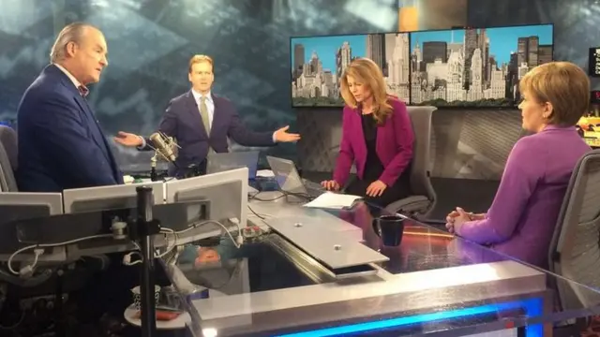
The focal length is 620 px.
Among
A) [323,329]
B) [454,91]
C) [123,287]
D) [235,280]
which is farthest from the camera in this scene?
[454,91]

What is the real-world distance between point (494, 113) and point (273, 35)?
266 centimetres

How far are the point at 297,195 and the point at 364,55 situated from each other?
3.80 m

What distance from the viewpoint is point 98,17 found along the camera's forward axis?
253 inches

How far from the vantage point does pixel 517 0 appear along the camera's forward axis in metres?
6.89

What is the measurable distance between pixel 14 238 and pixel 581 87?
1.86 m

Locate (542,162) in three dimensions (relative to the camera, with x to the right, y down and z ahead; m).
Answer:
(0.81, -0.02, 2.06)

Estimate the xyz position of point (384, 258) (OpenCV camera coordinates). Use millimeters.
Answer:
(239, 255, 1735)

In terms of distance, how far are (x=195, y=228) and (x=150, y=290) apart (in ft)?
1.46

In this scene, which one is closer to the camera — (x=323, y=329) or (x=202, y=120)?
(x=323, y=329)

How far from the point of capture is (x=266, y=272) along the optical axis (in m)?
1.81

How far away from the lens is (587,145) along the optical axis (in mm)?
2146

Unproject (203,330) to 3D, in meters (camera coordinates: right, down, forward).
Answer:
(-0.22, 0.37, 1.41)

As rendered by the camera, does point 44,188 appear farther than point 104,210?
Yes

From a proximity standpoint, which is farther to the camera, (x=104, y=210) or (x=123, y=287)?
(x=123, y=287)

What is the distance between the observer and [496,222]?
2.14m

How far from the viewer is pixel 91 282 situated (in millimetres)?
2568

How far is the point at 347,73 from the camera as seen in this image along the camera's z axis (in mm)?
3592

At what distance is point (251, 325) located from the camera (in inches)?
56.2

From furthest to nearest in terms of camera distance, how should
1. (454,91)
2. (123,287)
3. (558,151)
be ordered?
(454,91) → (123,287) → (558,151)

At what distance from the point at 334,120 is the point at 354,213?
4360 mm

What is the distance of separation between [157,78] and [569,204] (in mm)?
5498

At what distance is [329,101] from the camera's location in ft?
21.9
